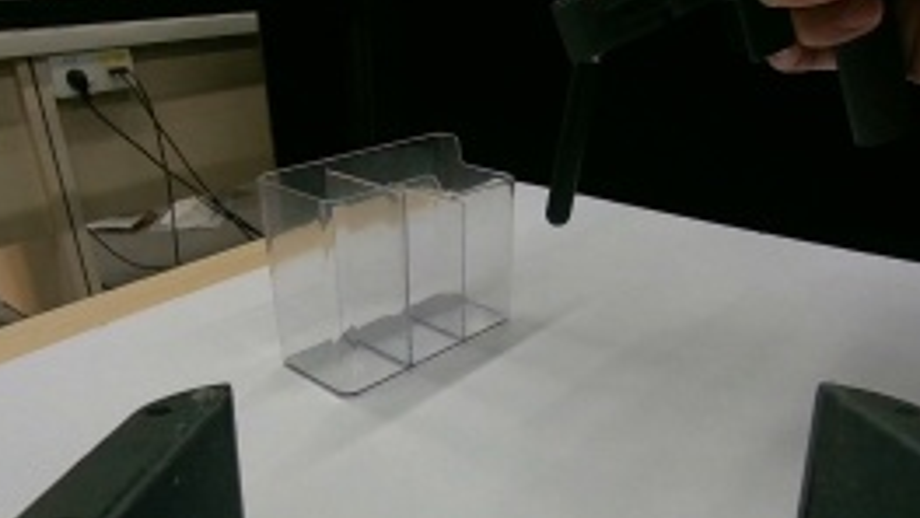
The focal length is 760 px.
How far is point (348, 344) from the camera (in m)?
0.366
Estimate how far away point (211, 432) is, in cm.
8.9
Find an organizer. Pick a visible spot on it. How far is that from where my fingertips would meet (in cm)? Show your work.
Where the fingertips would meet: pixel (525, 424), depth: about 11.4 cm
Organizer: pixel (386, 218), depth: about 34.9 cm
Forward = object depth - fingertip depth = 34.9 - 11.4 = 23.5 cm
Right of the fingertips: about -4.4 cm
Down from the fingertips: about -7.9 cm
Straight-line distance = sqrt(forward^2 + right^2 + down^2) = sqrt(23.5^2 + (-4.4)^2 + (-7.9)^2) = 25.2 cm
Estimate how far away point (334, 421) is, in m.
0.361
